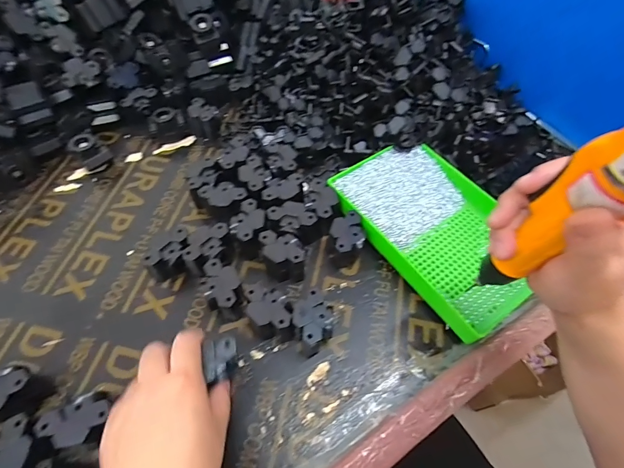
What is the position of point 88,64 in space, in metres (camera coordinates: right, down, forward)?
(-0.316, -0.241, 0.493)

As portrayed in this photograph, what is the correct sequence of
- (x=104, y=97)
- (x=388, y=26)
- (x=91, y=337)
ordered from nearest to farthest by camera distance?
(x=91, y=337) → (x=388, y=26) → (x=104, y=97)

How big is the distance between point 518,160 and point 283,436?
1.569 feet

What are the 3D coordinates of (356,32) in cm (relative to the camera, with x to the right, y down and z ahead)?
(6.5, -29.9, 51.7)

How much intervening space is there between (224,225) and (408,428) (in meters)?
0.276

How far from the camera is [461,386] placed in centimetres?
33.5

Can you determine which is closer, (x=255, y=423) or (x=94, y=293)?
(x=255, y=423)

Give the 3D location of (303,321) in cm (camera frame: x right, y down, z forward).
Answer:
(-0.8, 8.4, 33.4)

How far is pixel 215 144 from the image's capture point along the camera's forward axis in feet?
1.725

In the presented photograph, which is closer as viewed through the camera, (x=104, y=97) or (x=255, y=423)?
(x=255, y=423)

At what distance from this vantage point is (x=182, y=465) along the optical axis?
0.732 feet

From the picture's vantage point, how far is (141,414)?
244 mm

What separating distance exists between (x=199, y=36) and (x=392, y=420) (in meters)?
0.593

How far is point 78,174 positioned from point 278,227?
1.039ft

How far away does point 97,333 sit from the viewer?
37.0cm

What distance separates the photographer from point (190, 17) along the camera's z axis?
21.83 inches

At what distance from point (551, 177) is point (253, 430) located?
0.313m

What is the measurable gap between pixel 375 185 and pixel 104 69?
433mm

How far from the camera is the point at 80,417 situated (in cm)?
29.4

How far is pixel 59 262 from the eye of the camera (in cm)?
41.4

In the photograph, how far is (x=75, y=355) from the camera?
35.5cm

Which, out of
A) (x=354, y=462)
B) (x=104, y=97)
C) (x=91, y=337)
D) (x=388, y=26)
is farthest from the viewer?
(x=104, y=97)

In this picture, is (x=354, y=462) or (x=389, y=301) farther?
(x=389, y=301)
